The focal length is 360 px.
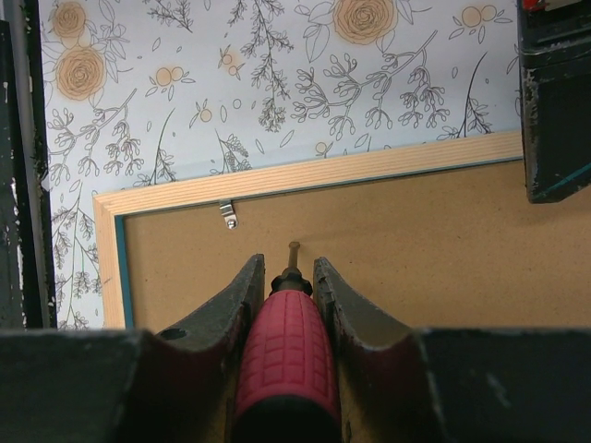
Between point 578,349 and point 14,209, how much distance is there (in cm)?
32.5

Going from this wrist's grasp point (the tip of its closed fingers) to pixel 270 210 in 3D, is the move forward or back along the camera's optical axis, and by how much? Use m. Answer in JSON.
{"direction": "forward", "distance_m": 0.075}

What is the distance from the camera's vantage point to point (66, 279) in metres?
0.254

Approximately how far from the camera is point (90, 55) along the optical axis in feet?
0.844

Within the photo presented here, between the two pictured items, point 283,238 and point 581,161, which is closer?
point 581,161

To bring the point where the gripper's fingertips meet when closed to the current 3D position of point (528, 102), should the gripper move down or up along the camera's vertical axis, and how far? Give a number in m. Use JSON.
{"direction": "up", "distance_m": 0.057}

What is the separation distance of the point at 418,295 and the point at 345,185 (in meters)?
0.077

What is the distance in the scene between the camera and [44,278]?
0.264 metres

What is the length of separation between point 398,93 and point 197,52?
138mm

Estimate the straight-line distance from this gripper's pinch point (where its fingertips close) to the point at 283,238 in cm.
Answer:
7.4

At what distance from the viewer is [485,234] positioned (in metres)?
0.205

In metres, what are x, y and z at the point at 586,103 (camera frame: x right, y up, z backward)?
(0.098, 0.040, -0.119)

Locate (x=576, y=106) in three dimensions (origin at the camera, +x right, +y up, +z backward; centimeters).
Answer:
(9.6, 3.9, -12.1)

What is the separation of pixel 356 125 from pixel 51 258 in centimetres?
23.9

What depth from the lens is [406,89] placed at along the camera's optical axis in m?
0.224

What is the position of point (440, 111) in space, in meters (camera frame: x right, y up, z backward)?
(0.090, 0.068, -0.220)

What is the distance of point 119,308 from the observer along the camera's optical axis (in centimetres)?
22.7

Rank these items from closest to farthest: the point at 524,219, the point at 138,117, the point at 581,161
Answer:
1. the point at 581,161
2. the point at 524,219
3. the point at 138,117

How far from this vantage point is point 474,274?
0.672ft

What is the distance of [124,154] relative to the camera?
0.251 metres

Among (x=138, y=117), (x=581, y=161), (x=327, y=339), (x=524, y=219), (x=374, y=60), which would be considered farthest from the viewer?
(x=138, y=117)

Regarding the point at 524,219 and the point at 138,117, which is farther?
the point at 138,117

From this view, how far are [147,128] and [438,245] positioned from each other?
205 mm

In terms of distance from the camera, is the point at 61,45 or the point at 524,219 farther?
the point at 61,45

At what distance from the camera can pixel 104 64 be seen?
255 millimetres

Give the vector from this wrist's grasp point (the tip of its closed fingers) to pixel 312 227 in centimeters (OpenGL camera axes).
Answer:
(1.3, 1.5, -7.0)

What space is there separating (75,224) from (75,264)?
0.028m
